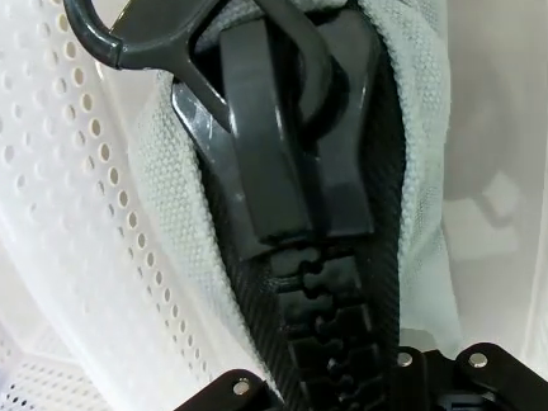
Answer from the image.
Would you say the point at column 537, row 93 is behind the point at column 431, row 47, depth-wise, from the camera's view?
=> yes
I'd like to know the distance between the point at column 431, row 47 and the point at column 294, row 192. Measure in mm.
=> 39 millimeters
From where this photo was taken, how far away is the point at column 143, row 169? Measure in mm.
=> 81 millimeters
